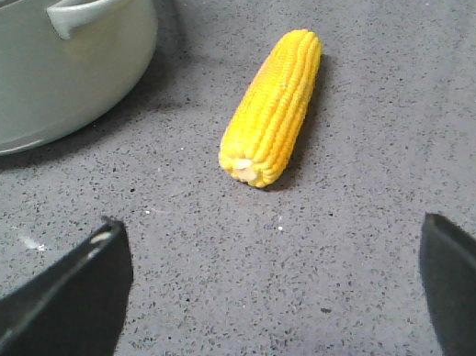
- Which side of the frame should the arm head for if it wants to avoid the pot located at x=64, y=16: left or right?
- right
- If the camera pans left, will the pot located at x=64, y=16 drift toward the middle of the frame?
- yes
